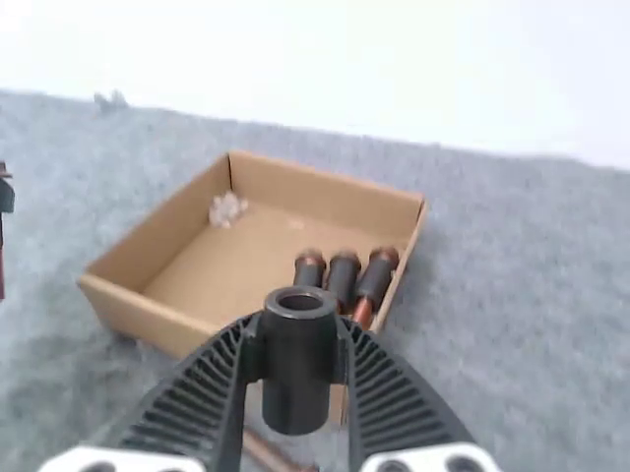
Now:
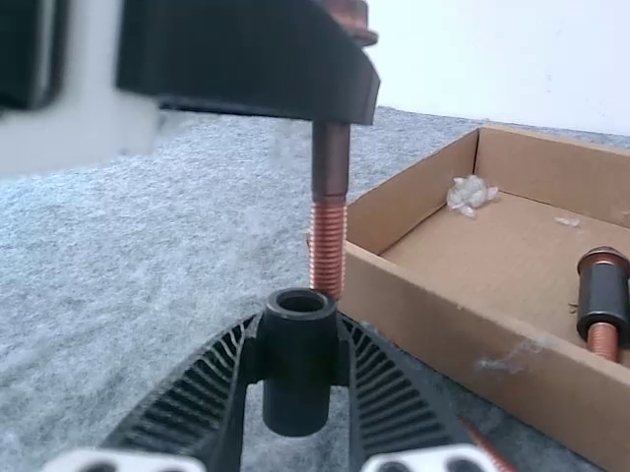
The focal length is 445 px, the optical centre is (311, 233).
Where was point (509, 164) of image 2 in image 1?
[254, 182]
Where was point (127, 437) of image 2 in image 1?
on the gripper
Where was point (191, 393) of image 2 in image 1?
on the gripper
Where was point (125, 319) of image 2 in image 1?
out of view
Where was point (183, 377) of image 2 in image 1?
on the gripper
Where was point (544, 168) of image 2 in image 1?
[278, 185]
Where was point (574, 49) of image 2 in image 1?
[306, 71]
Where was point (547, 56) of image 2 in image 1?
[288, 75]
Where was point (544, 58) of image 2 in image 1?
[286, 76]
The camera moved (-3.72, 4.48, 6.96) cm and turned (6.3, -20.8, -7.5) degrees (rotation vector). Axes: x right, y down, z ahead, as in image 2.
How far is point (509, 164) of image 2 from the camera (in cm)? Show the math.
Match in image 1: (254, 182)
Lens distortion: small
Without the rotation = (254, 182) rotated by (-6.3, 20.8, 7.5) degrees = (421, 235)
Shift in x = 421 - 509 = -88 px
Pixels from centre = 421 - 311 = 110 px
Depth = (focal length · move right - pixels from centre · move ahead) / shift = (445 · (-3.72) - 110 · 6.96) / (-88) = (-1655.4 - 765.6) / (-88) = -2421 / (-88) = 27.5 cm
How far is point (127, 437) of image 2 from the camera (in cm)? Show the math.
Match in image 1: it moves with the camera, so can't triangulate
Depth ≈ 8.3 cm
